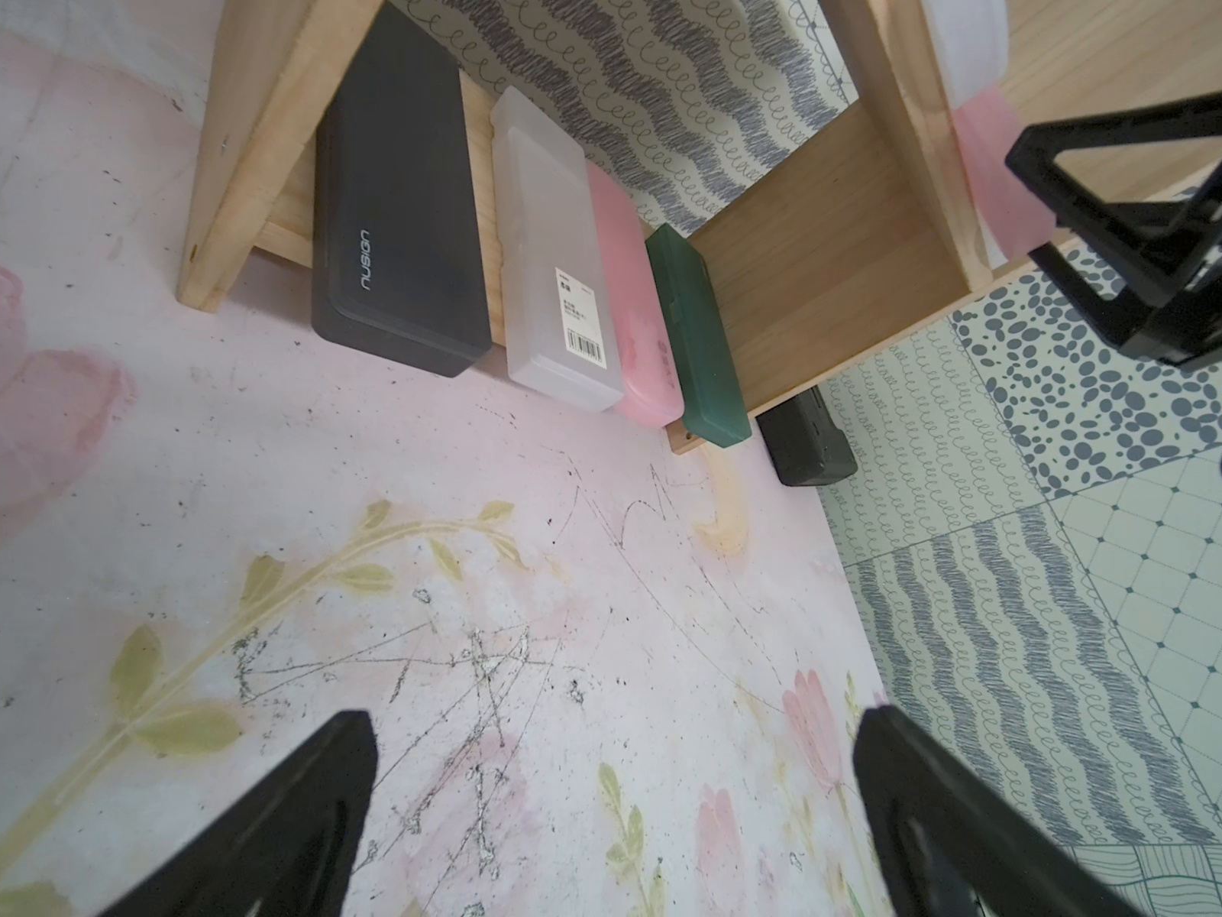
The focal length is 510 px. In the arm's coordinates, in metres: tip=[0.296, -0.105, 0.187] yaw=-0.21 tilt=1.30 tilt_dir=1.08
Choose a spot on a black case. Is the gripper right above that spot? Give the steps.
Black case: pixel (399, 205)
Where the gripper would land: (287, 826)
Offset right in the image ≈ -0.067 m (as if seen from straight overhead; perspective puts the point's pixel right of the landing spot)
Offset up in the image ≈ 0.197 m
Image right, in the arm's axes = (cos(yaw), sin(yaw)) = (cos(-0.21), sin(-0.21)) = (0.978, -0.208)
Image up, in the arm's axes = (-sin(yaw), cos(yaw)) = (0.208, 0.978)
Move = offset right * image right + offset up * image up = -0.067 * (0.978, -0.208) + 0.197 * (0.208, 0.978) = (-0.025, 0.207) m
New position = tip + move = (0.296, -0.105) + (-0.025, 0.207) = (0.271, 0.102) m
Length of the move = sqrt((-0.025)^2 + 0.207^2) = 0.209 m
Lined up (within 0.02 m)? 0.209 >= 0.02, so no
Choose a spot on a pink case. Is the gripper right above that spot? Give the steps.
Pink case: pixel (625, 315)
Where the gripper would land: (287, 826)
Offset right in the image ≈ 0.084 m
Offset up in the image ≈ 0.274 m
Image right, in the arm's axes = (cos(yaw), sin(yaw)) = (cos(-0.21), sin(-0.21)) = (0.978, -0.208)
Image up, in the arm's axes = (-sin(yaw), cos(yaw)) = (0.208, 0.978)
Move = offset right * image right + offset up * image up = 0.084 * (0.978, -0.208) + 0.274 * (0.208, 0.978) = (0.139, 0.251) m
New position = tip + move = (0.296, -0.105) + (0.139, 0.251) = (0.435, 0.146) m
Length of the move = sqrt(0.139^2 + 0.251^2) = 0.287 m
Lined up (within 0.02 m)? 0.287 >= 0.02, so no
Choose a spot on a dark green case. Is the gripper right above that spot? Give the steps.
Dark green case: pixel (695, 334)
Where the gripper would land: (287, 826)
Offset right in the image ≈ 0.165 m
Offset up in the image ≈ 0.325 m
Image right, in the arm's axes = (cos(yaw), sin(yaw)) = (cos(-0.21), sin(-0.21)) = (0.978, -0.208)
Image up, in the arm's axes = (-sin(yaw), cos(yaw)) = (0.208, 0.978)
Move = offset right * image right + offset up * image up = 0.165 * (0.978, -0.208) + 0.325 * (0.208, 0.978) = (0.229, 0.284) m
New position = tip + move = (0.296, -0.105) + (0.229, 0.284) = (0.525, 0.179) m
Length of the move = sqrt(0.229^2 + 0.284^2) = 0.365 m
Lined up (within 0.02 m)? 0.365 >= 0.02, so no
